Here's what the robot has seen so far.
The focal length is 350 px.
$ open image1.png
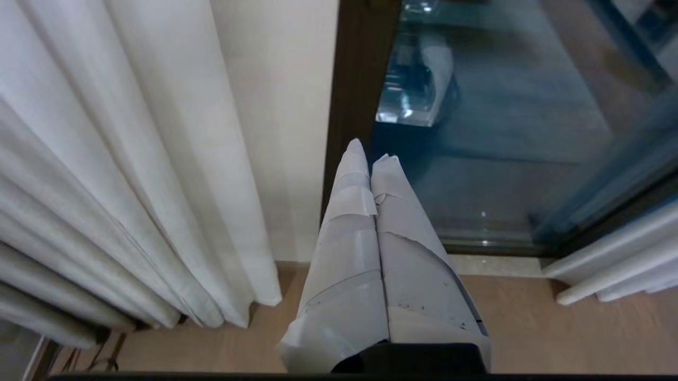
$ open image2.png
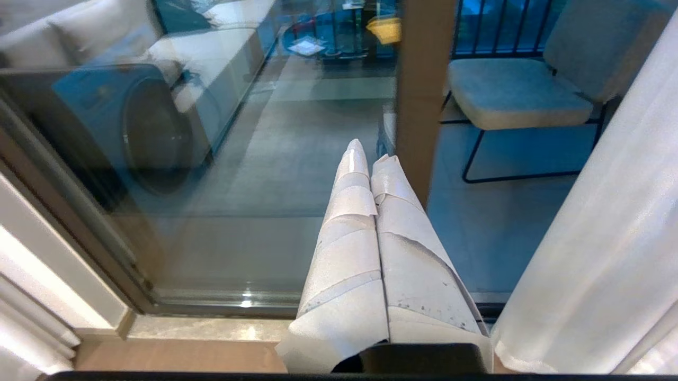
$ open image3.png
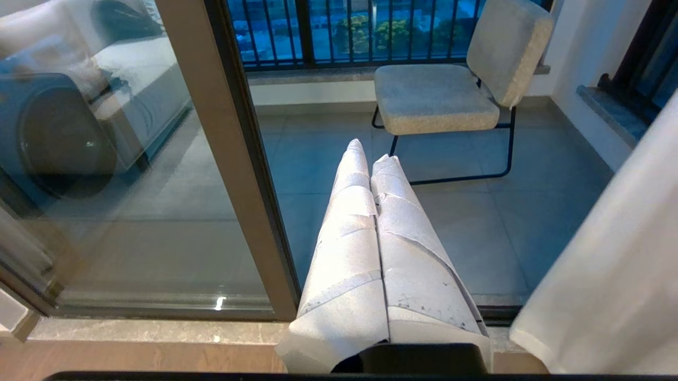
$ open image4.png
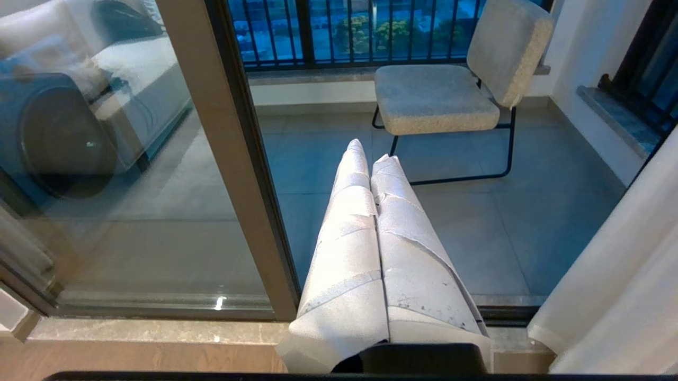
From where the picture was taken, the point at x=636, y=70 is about 127.4 cm away.
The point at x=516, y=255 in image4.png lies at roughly 123.4 cm from the camera.
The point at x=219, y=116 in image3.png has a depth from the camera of 60.1 cm.
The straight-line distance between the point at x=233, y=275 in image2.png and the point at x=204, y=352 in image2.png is 31.2 cm.
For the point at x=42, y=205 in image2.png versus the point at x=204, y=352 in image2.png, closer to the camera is the point at x=42, y=205 in image2.png.
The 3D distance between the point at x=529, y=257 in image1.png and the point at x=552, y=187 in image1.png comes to 47.3 cm.
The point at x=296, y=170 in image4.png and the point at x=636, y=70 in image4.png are 145.1 cm apart.
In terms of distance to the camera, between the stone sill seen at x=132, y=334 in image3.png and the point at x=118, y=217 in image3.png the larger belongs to the stone sill seen at x=132, y=334 in image3.png.
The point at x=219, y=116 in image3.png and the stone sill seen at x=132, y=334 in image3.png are 103.0 cm apart.
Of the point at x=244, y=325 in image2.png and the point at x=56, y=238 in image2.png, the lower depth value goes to the point at x=56, y=238 in image2.png.
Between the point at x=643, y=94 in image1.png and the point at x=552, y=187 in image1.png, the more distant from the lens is the point at x=552, y=187 in image1.png.
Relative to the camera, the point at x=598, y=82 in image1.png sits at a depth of 72.0 cm.
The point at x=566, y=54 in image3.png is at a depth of 168.6 cm.
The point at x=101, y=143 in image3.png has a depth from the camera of 71.6 cm.
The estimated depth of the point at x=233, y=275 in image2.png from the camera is 112.9 cm.
